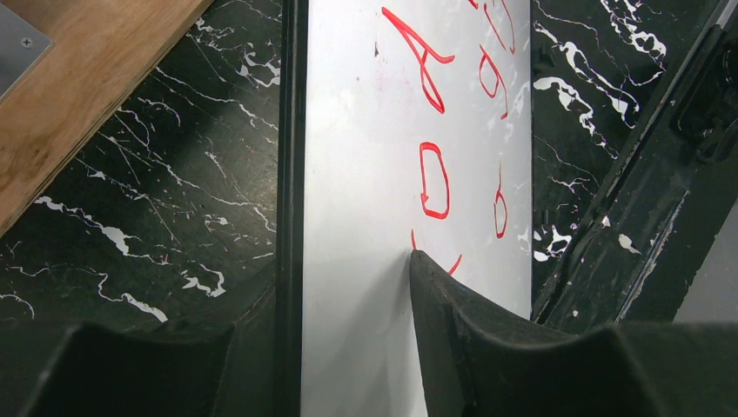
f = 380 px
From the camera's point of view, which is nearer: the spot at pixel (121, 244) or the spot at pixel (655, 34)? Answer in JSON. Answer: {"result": "spot at pixel (121, 244)"}
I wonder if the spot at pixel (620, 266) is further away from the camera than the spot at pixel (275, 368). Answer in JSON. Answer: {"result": true}
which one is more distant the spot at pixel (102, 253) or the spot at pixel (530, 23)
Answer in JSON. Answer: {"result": "spot at pixel (530, 23)"}
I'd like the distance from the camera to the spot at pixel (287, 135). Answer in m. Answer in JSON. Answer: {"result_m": 0.10}
